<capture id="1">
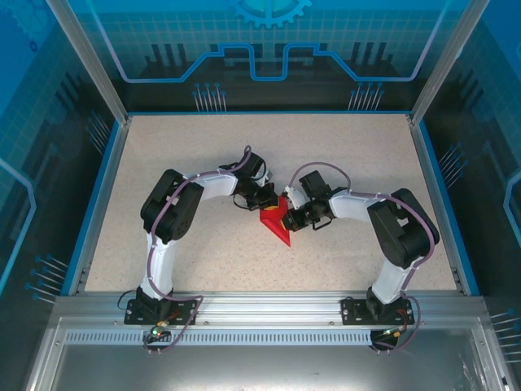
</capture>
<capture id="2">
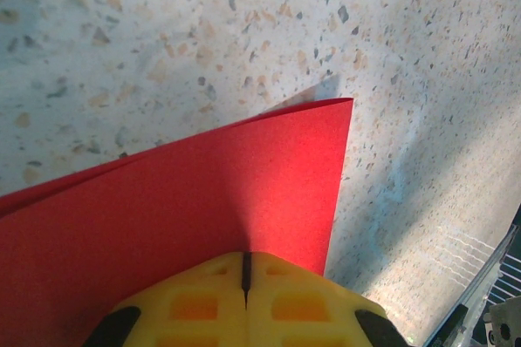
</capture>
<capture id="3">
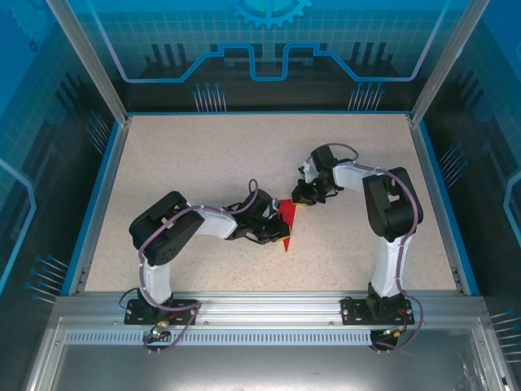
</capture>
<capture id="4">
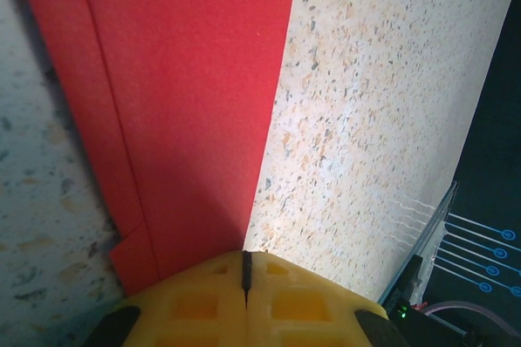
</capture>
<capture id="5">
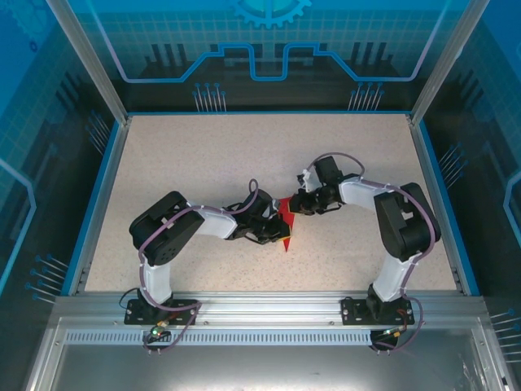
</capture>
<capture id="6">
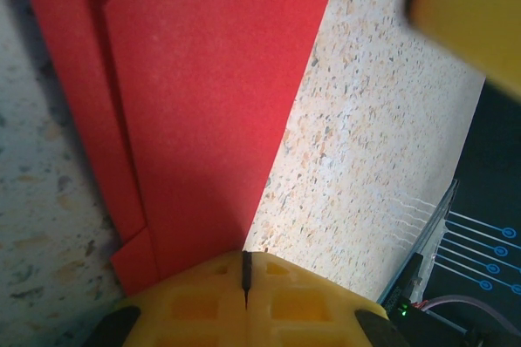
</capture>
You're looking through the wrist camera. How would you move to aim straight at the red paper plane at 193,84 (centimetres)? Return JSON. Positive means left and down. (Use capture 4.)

{"left_cm": 1.0, "down_cm": -5.4}

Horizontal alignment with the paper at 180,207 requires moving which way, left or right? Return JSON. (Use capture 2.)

{"value": "left"}

